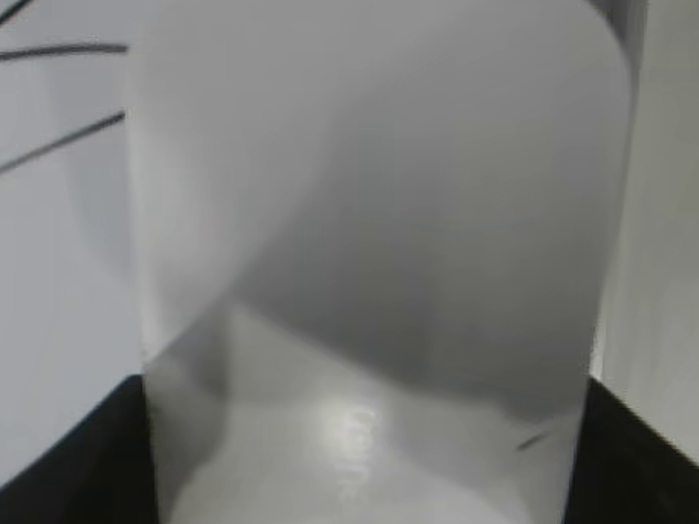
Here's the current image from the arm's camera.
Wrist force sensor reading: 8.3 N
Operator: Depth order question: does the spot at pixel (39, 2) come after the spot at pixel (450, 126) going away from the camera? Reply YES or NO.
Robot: YES.
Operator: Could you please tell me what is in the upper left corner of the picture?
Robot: Dark lines on a pale surface
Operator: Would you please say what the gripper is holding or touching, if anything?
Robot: It appears to be holding a pale grey, block-like object with rounded corners.
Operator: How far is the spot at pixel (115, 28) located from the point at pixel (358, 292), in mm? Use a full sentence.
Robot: The straight-line distance between the spot at pixel (115, 28) and the point at pixel (358, 292) is 113 millimeters.
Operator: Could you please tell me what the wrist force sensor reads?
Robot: The wrist force sensor reads 8.3 N.
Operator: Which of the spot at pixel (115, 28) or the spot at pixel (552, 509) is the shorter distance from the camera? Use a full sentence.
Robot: Between the spot at pixel (115, 28) and the spot at pixel (552, 509), the one closer to the camera is the spot at pixel (552, 509).
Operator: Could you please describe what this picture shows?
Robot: A large, blurry, pale grey object with rounded top corners fills the middle of the view, with dark shapes at the lower left and right edges and a few dark lines on a pale surface at the upper left.
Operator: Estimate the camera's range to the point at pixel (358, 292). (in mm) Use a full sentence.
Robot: The camera sees the point at pixel (358, 292) at a depth of 98 millimeters.
